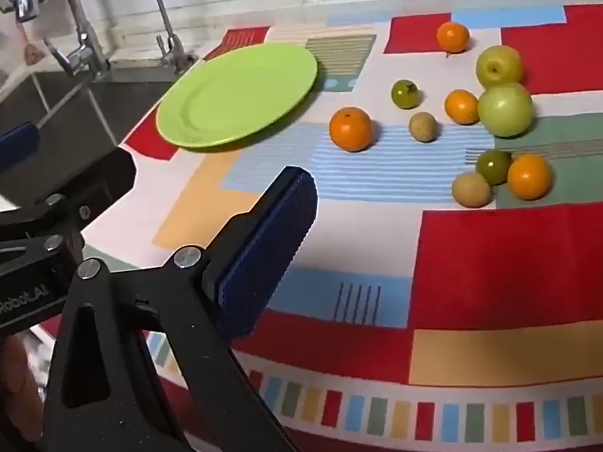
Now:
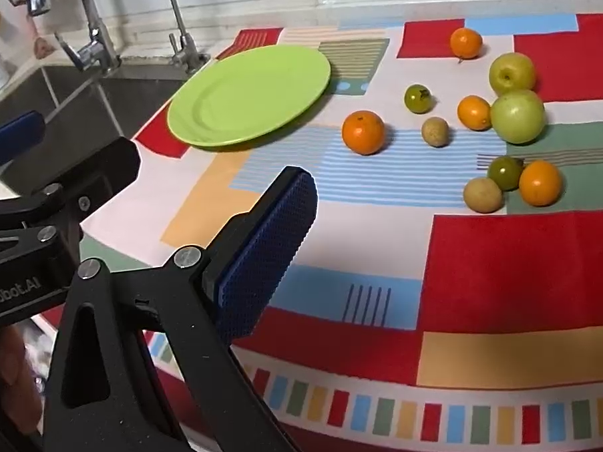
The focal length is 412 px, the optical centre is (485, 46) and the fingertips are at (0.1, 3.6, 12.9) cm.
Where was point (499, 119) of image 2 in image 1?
[487, 112]
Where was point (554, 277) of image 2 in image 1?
[547, 272]
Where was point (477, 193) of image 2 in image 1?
[466, 188]
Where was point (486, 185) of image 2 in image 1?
[474, 179]
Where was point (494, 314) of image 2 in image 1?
[486, 310]
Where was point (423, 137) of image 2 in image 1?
[410, 132]
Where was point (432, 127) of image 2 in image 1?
[419, 123]
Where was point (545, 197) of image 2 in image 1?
[535, 190]
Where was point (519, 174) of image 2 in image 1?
[507, 168]
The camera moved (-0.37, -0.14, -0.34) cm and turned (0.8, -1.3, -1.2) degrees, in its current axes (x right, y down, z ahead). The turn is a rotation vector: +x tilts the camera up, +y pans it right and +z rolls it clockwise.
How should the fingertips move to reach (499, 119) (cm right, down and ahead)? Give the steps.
Same point in image 1: (487, 112)
Lens distortion: small
Without the rotation = (487, 112) rotated by (-0.8, 1.3, 1.2) degrees = (495, 118)
Disparity in x = 495 − 499 = -4 px, too small to triangulate
Depth by eye ≈ 36.4 cm
Right of the camera = (x − centre x) × depth / focal length = (499 − 485) × 36.4 / 412 = 1.2 cm
Down from the camera = (y − centre y) × depth / focal length = (119 − 46) × 36.4 / 412 = 6.4 cm
Offset = (right, down, depth) − fingertips = (1.2, 6.4, 36.4) − (0.1, 3.6, 12.9) = (1.1, 2.8, 23.5) cm
Between the fingers? no
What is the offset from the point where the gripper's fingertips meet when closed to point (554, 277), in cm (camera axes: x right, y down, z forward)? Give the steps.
Same point in image 1: (547, 272)
Lens distortion: too large to triangulate
Depth by eye ≈ 24.5 cm
Right of the camera ≈ 4.7 cm
Down from the camera ≈ 15.7 cm
Offset = (right, down, depth) − fingertips = (4.7, 15.7, 24.5) − (0.1, 3.6, 12.9) = (4.6, 12.1, 11.6) cm
Between the fingers? no
